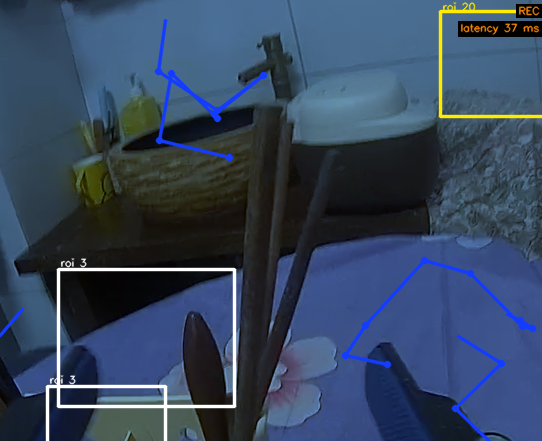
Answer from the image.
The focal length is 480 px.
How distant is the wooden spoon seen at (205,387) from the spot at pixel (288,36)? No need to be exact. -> 40 inches
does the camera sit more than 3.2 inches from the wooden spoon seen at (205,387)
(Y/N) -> Y
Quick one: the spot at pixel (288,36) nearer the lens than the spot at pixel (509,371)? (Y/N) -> N
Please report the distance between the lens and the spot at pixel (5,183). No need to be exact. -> 34 inches
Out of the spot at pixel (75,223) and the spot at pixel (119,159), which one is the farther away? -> The spot at pixel (75,223)
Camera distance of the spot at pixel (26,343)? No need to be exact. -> 41 inches
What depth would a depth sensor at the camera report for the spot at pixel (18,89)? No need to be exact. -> 37 inches
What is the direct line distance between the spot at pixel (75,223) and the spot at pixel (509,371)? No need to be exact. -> 36 inches
